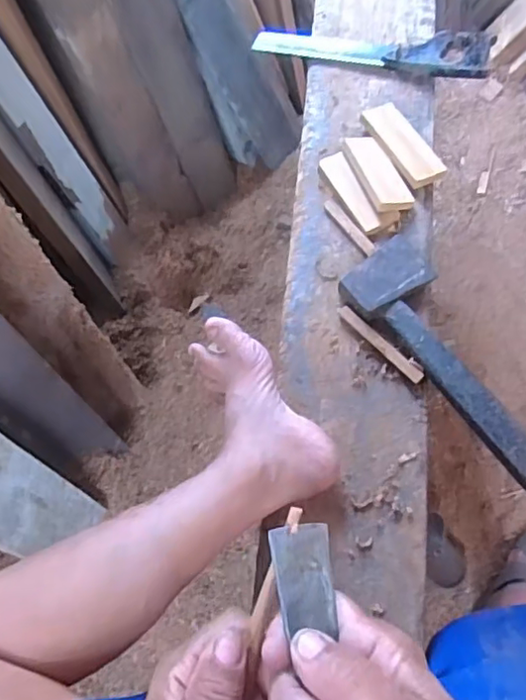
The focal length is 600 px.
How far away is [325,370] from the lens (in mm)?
705

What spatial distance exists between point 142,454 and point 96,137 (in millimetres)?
601

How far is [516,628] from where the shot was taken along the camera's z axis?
27.18 inches

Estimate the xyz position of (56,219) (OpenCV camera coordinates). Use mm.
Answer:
(-345, -219, 1023)

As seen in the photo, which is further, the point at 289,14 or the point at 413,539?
the point at 289,14

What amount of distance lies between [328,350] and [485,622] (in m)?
0.375

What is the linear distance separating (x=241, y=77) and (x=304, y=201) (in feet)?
2.087

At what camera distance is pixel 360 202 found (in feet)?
2.550

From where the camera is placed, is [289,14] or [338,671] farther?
[289,14]

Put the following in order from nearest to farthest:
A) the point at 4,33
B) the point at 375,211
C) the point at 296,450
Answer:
the point at 296,450 < the point at 375,211 < the point at 4,33

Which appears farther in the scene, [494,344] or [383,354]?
[494,344]

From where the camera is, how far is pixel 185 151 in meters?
1.299

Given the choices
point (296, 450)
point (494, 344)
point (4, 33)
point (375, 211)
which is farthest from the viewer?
point (494, 344)

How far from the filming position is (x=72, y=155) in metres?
1.068

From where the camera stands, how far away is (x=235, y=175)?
145.6cm

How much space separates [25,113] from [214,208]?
1.764 ft

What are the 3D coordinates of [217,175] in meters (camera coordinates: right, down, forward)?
(-0.105, -0.401, 1.400)

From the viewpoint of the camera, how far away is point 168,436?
1.130m

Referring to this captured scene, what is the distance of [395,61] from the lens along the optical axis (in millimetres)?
869

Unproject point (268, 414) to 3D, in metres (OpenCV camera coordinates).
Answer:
(0.006, 0.067, 0.619)

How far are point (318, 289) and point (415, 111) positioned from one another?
1.043ft

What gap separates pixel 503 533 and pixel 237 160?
3.333ft

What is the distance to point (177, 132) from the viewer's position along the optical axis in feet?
4.132
